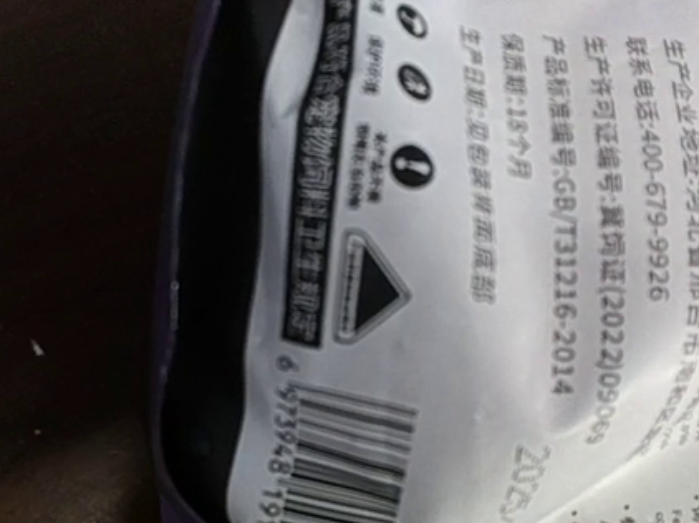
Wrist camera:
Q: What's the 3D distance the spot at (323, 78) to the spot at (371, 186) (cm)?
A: Straight line: 1.5 cm.
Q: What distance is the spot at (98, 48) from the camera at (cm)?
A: Looks like 12.6 cm.
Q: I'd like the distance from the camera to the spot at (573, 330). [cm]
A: Roughly 7.6 cm from the viewpoint.
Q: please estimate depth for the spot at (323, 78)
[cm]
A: 6.9 cm or so.
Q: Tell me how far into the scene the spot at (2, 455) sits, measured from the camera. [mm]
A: The camera is 113 mm from the spot at (2, 455).
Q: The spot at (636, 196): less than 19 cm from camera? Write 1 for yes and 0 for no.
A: 1
